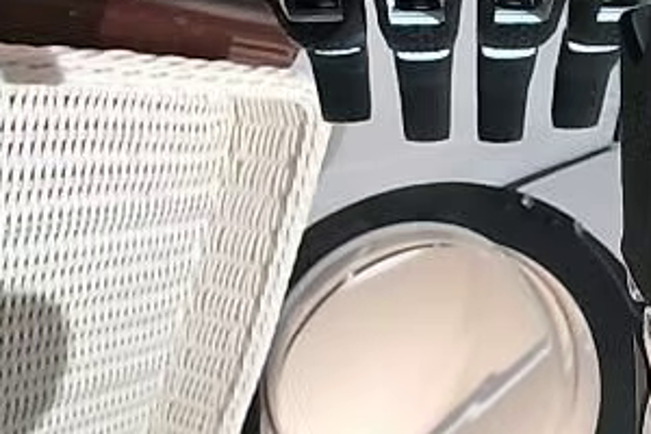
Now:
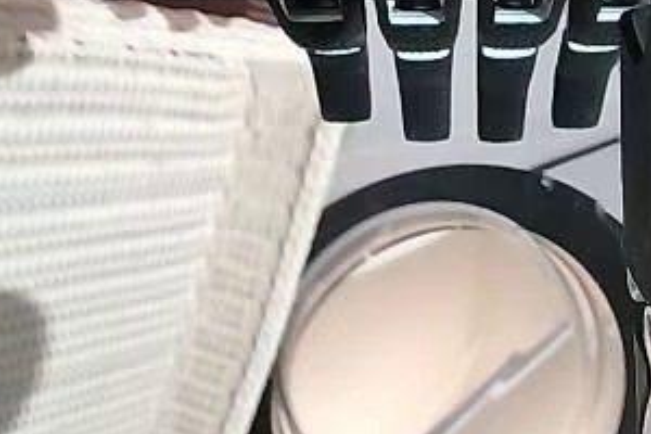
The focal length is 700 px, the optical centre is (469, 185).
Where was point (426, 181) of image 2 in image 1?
[408, 198]
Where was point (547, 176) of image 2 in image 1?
[526, 194]
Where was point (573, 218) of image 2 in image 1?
[552, 236]
